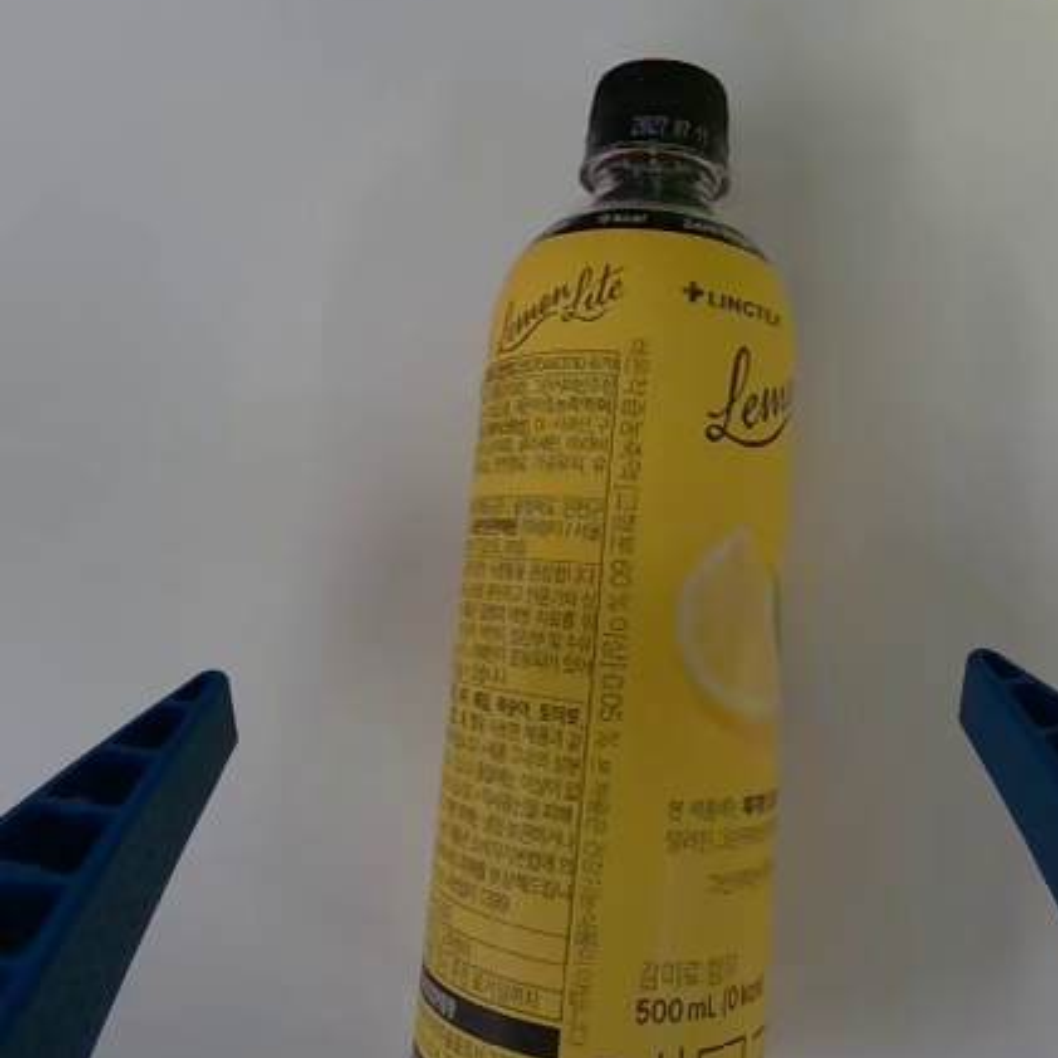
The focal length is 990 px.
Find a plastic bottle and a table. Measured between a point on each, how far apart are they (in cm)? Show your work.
Plastic bottle: at (616, 702), depth ≈ 16.3 cm
Table: at (277, 428), depth ≈ 25.5 cm
Offset across the image ≈ 9.6 cm
Depth offset = 25.5 − 16.3 = 9.2 cm
Distance = √(offset across the image² + depth offset²) = √(9.6² + 9.2²) = 13.3 cm
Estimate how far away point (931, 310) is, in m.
0.230
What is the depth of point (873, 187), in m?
0.239
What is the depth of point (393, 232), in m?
0.261
